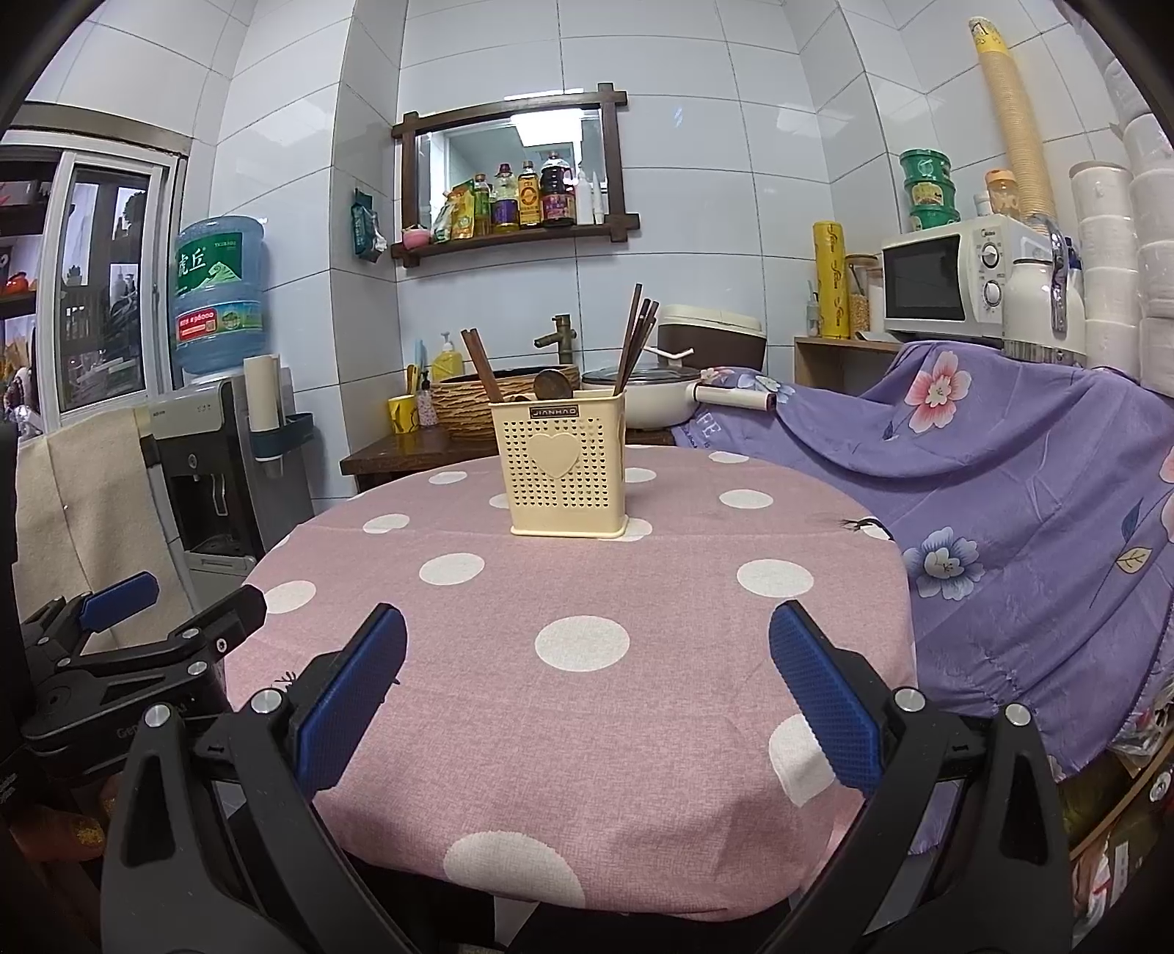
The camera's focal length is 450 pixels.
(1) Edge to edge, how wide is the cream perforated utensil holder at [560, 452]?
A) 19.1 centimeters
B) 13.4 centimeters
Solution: B) 13.4 centimeters
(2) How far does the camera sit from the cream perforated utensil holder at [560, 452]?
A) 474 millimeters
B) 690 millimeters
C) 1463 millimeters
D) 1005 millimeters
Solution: A) 474 millimeters
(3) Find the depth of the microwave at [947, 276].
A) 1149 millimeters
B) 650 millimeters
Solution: B) 650 millimeters
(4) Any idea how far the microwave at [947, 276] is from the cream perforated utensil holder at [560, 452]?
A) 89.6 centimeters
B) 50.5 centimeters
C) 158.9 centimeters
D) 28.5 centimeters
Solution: A) 89.6 centimeters
